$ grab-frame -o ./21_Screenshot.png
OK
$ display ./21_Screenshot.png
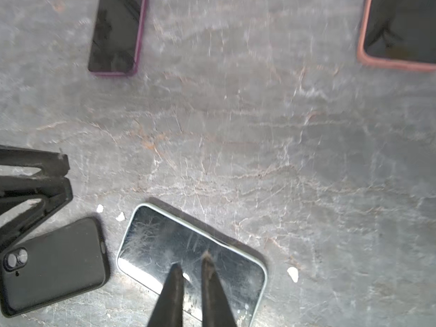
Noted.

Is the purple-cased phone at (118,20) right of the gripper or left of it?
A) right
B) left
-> B) left
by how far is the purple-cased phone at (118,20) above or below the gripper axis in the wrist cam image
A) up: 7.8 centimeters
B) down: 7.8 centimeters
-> A) up: 7.8 centimeters
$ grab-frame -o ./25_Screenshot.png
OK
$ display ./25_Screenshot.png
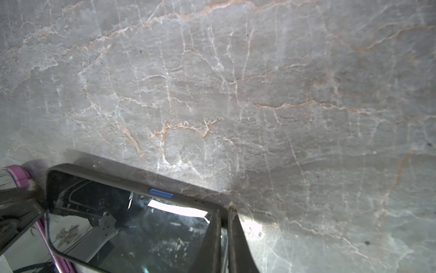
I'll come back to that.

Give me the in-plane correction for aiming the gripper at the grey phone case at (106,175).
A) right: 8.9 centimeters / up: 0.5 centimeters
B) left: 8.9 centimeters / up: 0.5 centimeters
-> B) left: 8.9 centimeters / up: 0.5 centimeters
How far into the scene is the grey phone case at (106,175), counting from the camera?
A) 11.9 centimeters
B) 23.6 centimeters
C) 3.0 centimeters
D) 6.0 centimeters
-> A) 11.9 centimeters
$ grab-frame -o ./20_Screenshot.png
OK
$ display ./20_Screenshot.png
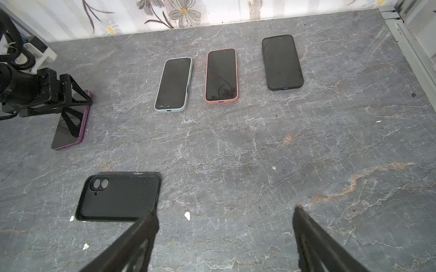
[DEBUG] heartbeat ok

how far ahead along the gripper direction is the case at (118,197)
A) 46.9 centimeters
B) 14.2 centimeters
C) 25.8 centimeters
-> B) 14.2 centimeters
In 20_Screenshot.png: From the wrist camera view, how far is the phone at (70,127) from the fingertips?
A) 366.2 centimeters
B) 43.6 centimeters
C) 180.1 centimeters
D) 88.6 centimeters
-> B) 43.6 centimeters
